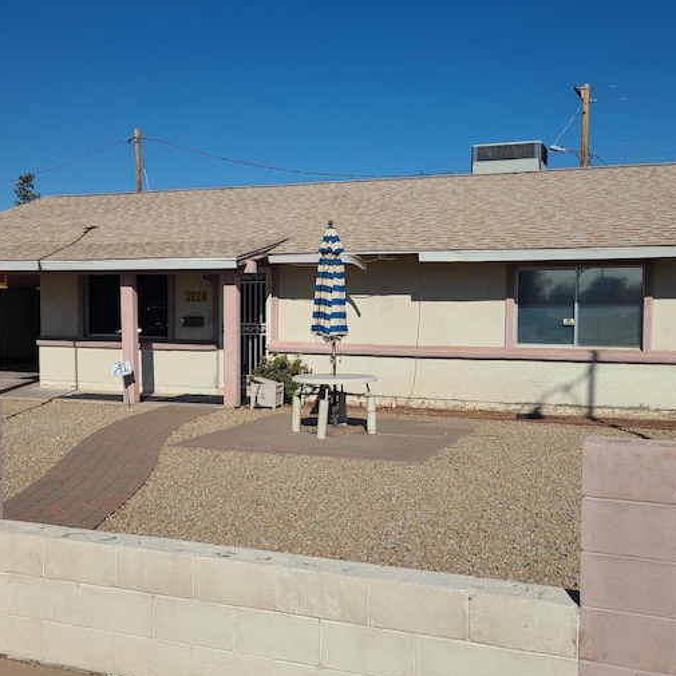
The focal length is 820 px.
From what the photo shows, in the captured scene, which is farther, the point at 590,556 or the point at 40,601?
the point at 40,601

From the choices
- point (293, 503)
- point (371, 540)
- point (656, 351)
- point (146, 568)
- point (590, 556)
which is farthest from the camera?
point (656, 351)

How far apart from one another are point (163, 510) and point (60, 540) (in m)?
2.95

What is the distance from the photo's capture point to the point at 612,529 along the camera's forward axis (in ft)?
11.3

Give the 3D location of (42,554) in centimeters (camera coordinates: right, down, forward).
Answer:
(-162, 119, 453)

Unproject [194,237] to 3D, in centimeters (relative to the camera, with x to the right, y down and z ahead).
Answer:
(-281, -197, 1614)

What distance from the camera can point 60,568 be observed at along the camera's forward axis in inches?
176

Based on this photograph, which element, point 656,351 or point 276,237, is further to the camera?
point 276,237

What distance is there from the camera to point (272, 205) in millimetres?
18235

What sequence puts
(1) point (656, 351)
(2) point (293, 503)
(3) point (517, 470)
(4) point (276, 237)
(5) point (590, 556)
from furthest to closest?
1. (4) point (276, 237)
2. (1) point (656, 351)
3. (3) point (517, 470)
4. (2) point (293, 503)
5. (5) point (590, 556)

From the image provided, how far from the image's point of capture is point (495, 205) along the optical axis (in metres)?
15.7

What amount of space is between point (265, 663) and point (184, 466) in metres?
5.39

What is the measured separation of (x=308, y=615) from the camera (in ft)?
13.0

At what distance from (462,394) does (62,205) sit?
1228cm

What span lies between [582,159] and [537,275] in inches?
480

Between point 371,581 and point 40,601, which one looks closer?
point 371,581

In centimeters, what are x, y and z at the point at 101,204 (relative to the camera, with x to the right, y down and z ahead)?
(-596, -337, 2072)

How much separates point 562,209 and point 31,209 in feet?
43.9

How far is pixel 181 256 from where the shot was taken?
13.9m

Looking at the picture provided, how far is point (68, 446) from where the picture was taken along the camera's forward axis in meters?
10.6

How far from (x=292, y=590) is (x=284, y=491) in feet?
13.3

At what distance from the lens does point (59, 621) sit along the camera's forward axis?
177 inches

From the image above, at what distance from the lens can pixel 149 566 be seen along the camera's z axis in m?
4.27
